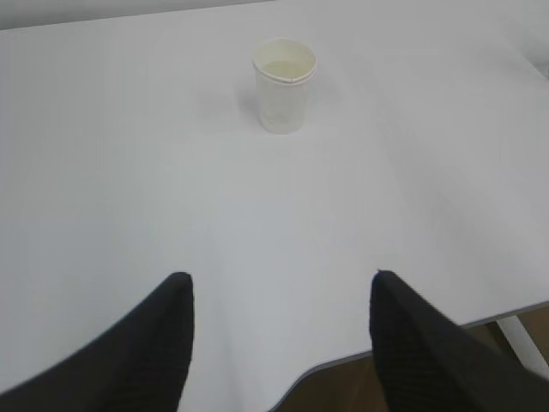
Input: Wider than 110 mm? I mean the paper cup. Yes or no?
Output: no
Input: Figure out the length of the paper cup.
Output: ~105 mm
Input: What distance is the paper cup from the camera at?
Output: ~437 mm
